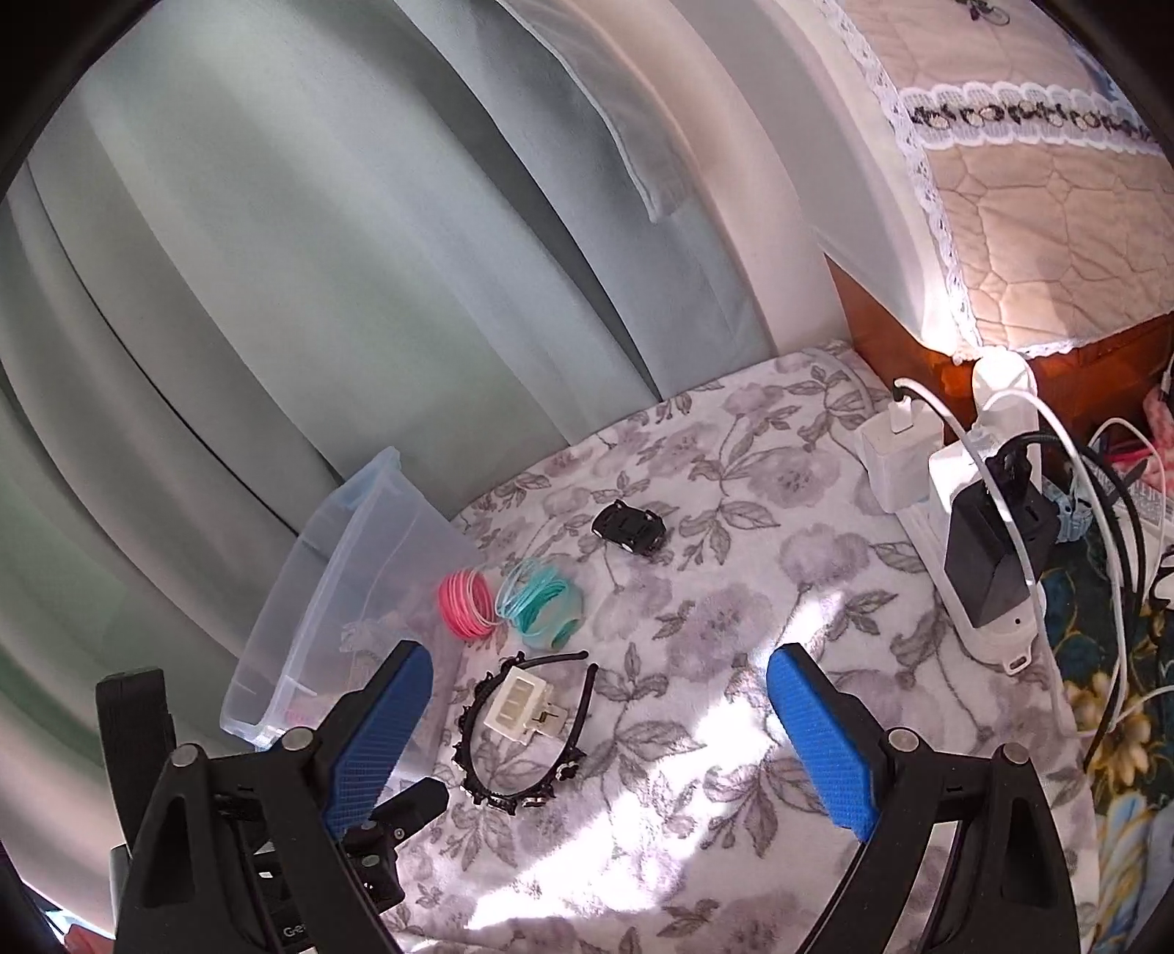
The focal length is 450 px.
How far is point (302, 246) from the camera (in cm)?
30.1
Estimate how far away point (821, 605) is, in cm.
24.4
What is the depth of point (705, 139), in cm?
28.0
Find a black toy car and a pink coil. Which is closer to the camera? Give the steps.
Black toy car: pixel (637, 531), depth ≈ 34.5 cm
Pink coil: pixel (467, 597), depth ≈ 38.1 cm
Compare the depths: 34.5 < 38.1
Closer to the camera: black toy car
